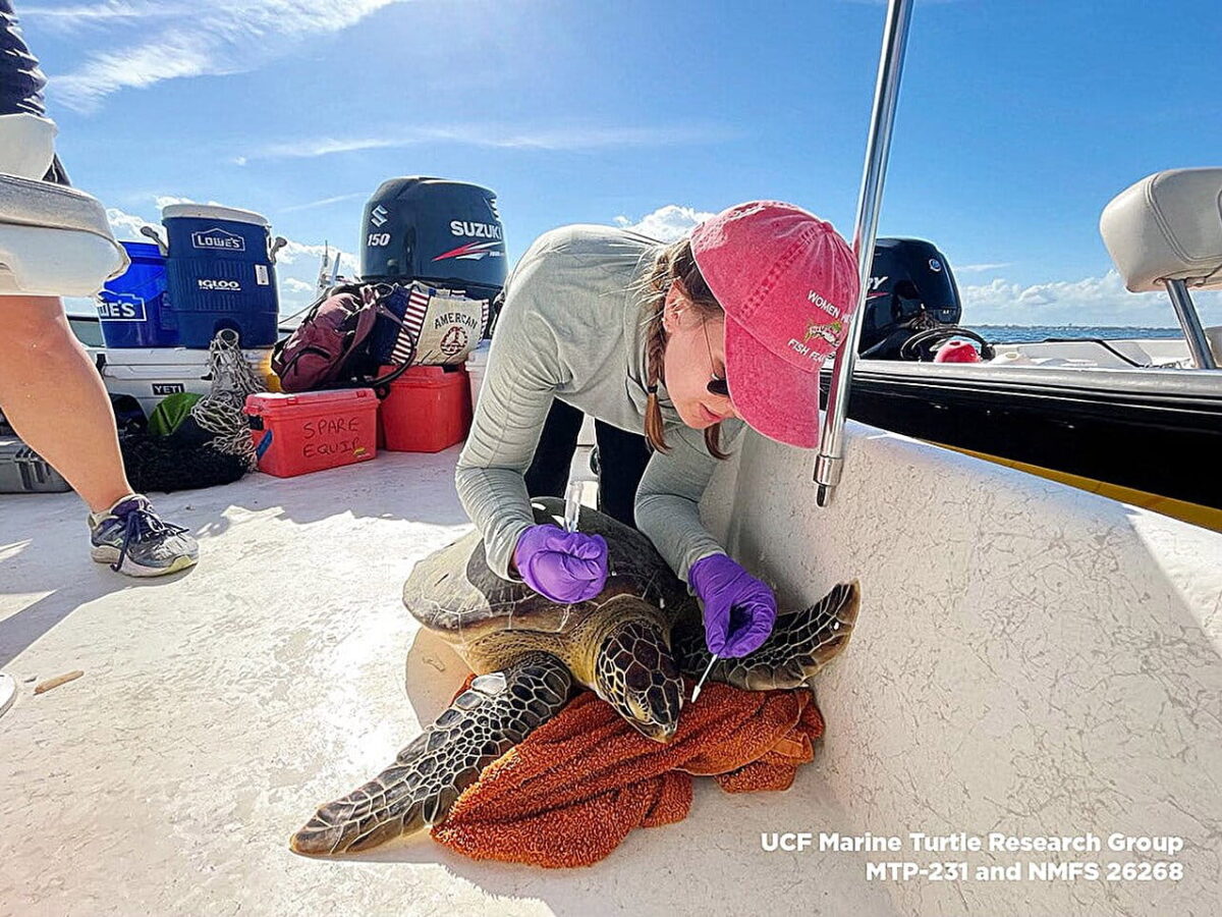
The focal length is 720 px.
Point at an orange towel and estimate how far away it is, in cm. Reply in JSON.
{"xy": [623, 774], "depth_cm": 84.7}
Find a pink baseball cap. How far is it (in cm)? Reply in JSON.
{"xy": [777, 308], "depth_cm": 76.6}
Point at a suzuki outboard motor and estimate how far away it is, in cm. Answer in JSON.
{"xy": [434, 236], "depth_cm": 264.4}
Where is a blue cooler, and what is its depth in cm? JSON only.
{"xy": [220, 274], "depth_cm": 225.4}
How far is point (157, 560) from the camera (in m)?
1.232
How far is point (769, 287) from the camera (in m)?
0.767
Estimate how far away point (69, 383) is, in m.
1.205
